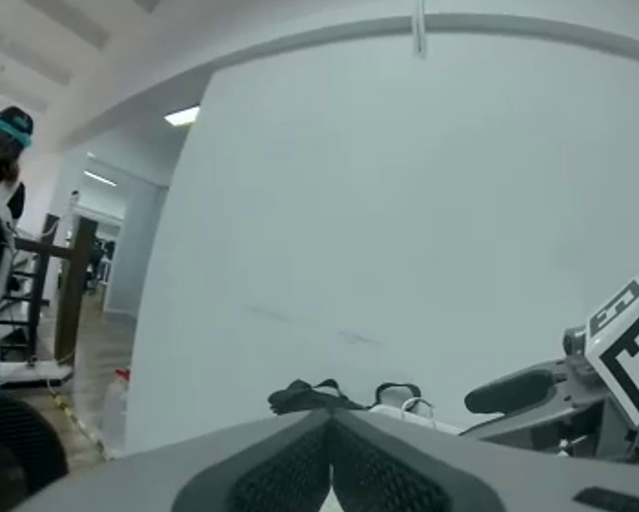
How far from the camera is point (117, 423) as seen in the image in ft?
3.647

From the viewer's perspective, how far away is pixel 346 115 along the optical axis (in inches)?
33.49

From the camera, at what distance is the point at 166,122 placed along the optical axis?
10.249 feet

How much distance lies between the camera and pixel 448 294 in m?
0.628

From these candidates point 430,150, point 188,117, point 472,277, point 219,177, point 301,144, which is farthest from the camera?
point 188,117

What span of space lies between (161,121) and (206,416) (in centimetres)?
356.3

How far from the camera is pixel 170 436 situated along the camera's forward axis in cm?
91.2

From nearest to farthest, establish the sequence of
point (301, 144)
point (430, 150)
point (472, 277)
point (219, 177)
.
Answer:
point (472, 277), point (430, 150), point (301, 144), point (219, 177)

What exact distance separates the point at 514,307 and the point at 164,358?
1.205 m

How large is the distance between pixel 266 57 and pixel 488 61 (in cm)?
91.0

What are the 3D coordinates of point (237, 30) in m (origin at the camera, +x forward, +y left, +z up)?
(1.173, 0.423, 1.158)

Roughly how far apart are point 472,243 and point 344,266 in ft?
1.110

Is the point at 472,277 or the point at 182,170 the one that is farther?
the point at 182,170

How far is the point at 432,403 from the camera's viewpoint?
587 mm

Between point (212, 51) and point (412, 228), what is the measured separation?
137.7 centimetres

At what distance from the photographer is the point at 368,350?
0.679 meters

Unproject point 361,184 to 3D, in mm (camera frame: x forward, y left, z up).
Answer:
(781, -120, 207)

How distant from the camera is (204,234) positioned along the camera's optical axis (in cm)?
100.8

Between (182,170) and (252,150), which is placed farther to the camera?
(182,170)

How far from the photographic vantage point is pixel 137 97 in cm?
156.8

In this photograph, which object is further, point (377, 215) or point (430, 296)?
point (377, 215)

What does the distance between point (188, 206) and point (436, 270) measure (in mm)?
969

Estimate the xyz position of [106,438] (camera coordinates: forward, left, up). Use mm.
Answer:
(1120, 1184, -981)
